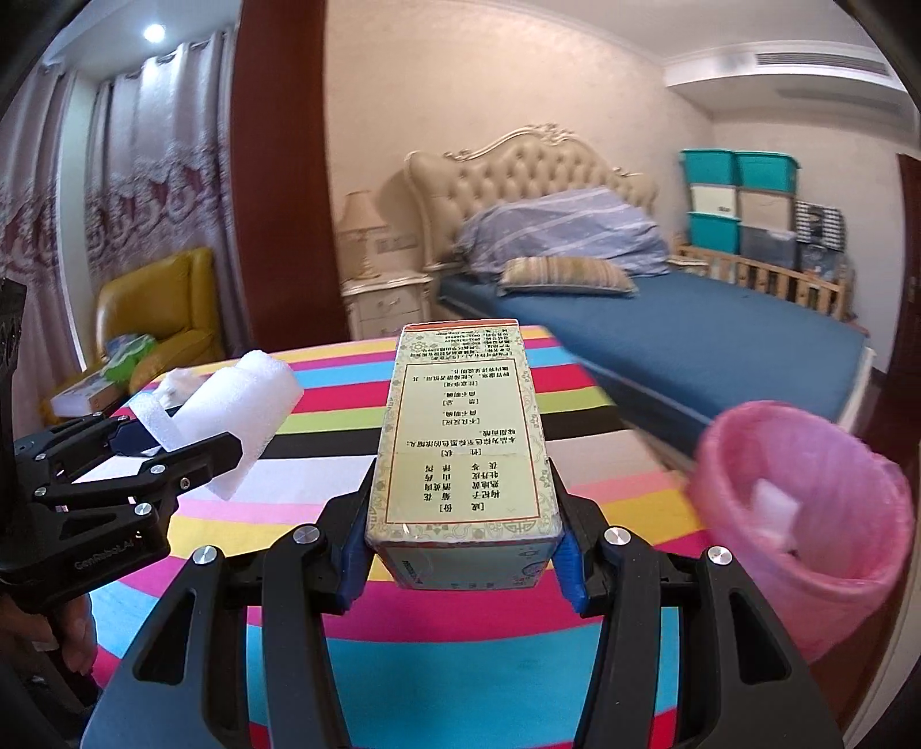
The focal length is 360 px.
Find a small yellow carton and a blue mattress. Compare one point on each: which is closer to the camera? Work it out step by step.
Small yellow carton: pixel (461, 508), depth ≈ 9.0 cm
Blue mattress: pixel (679, 352), depth ≈ 75.3 cm
Compare the depths: 9.0 < 75.3
Answer: small yellow carton
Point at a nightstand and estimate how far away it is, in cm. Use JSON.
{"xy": [385, 302], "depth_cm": 169.9}
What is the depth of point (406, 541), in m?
0.084
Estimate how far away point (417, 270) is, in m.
2.014
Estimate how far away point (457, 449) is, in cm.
10.4
